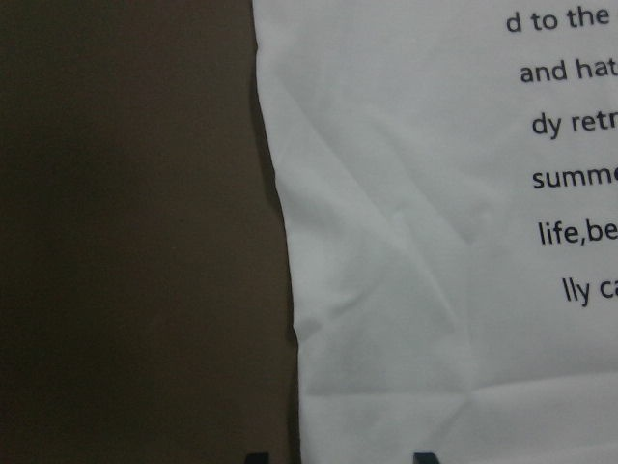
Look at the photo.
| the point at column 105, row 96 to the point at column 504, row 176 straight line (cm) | 16 |
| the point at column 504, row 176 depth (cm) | 18 |
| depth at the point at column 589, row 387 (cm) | 17 |
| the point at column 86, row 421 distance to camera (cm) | 16 |
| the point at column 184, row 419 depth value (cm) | 16 |
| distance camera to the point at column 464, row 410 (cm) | 17 |
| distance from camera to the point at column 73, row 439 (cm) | 16 |
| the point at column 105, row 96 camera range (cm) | 17 |
